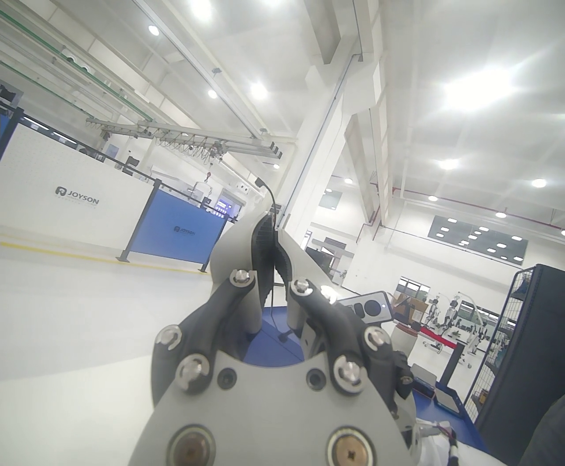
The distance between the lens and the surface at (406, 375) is 14.1 centimeters.
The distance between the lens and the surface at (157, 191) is 283.0 centimeters.
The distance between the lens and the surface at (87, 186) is 223.2 centimeters.
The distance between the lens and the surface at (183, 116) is 570.2 centimeters.
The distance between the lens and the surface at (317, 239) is 727.4 centimeters.
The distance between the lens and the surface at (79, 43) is 371.2 centimeters.
